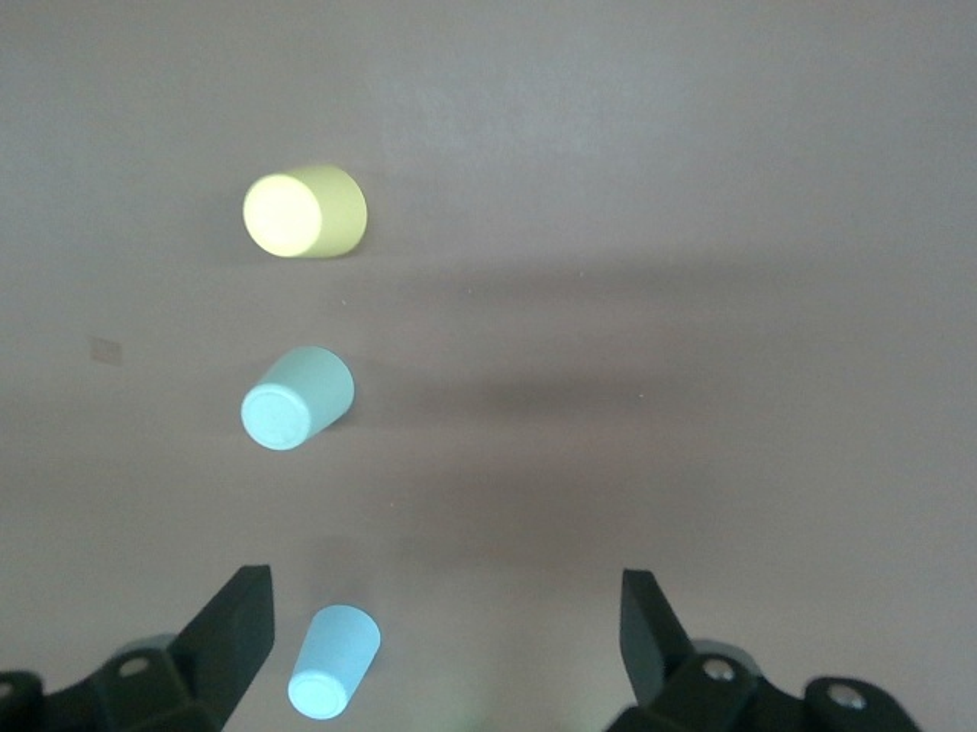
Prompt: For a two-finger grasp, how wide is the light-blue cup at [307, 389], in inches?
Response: 2.7 inches

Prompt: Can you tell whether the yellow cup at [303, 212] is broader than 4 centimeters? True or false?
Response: True

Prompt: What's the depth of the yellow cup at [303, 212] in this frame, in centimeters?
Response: 41.3 centimeters

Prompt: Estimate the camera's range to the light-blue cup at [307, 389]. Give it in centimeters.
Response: 46.8 centimeters

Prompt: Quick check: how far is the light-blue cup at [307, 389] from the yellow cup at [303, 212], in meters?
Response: 0.138 meters

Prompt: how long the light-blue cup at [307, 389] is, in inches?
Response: 3.9 inches

